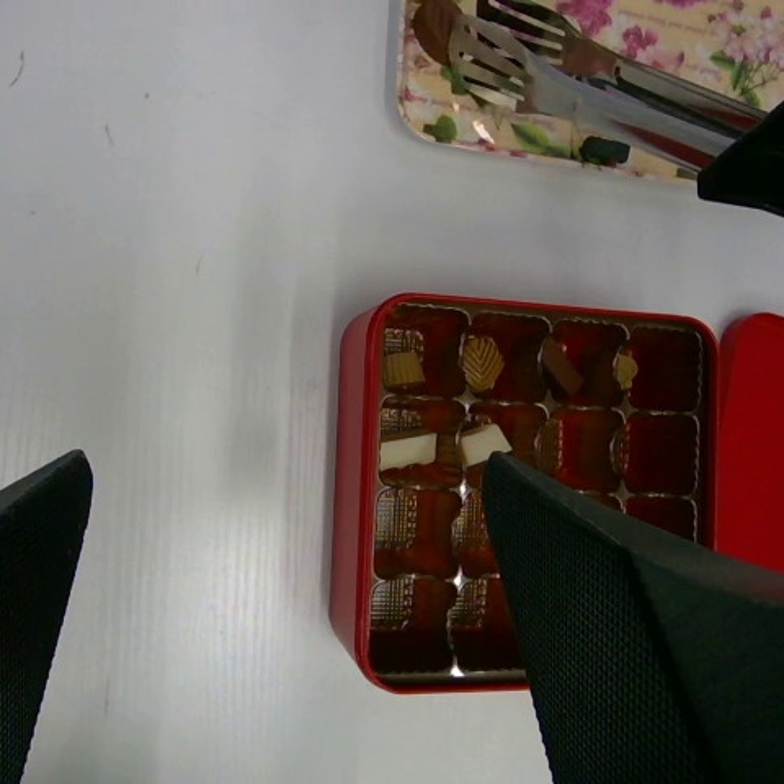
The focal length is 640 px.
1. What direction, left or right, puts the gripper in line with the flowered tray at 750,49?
I'm going with right.
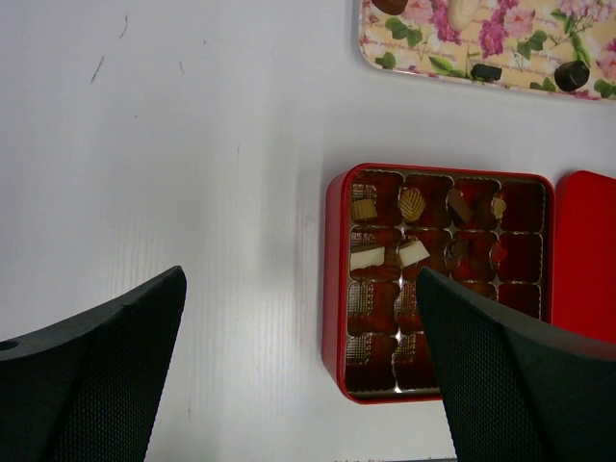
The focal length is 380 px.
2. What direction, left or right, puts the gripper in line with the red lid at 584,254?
I'm going with right.
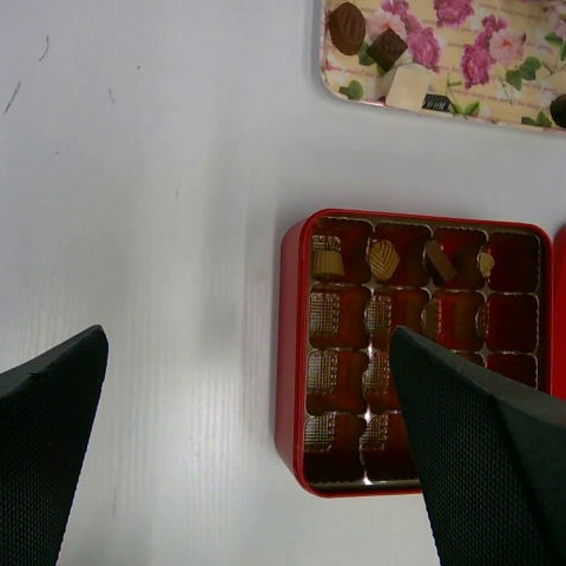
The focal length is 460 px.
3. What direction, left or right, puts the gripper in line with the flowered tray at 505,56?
I'm going with right.
